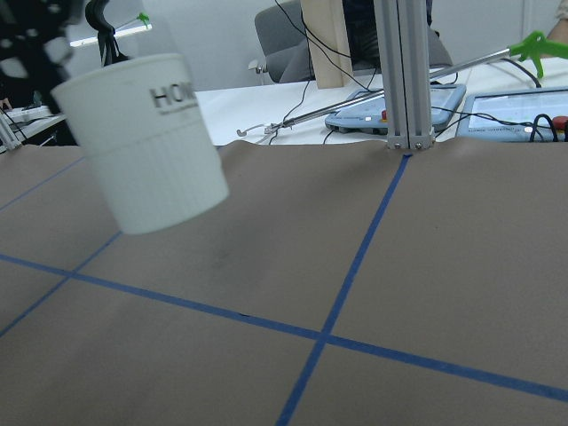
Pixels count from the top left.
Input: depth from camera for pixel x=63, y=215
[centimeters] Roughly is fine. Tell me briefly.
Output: The photo places pixel x=63, y=215 at a depth of 76 cm.
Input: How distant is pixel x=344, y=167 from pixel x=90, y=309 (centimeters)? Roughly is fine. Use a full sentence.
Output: Taking depth into account, pixel x=90, y=309 and pixel x=344, y=167 are 42 cm apart.
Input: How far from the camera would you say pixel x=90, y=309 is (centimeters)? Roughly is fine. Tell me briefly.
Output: The depth at pixel x=90, y=309 is 51 cm.
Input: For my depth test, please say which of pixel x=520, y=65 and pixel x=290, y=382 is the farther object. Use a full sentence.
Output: Between pixel x=520, y=65 and pixel x=290, y=382, the more distant from the lens is pixel x=520, y=65.
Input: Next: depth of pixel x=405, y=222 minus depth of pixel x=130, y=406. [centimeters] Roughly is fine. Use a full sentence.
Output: Pixel x=405, y=222 is farther from the camera than pixel x=130, y=406 by 13 cm.
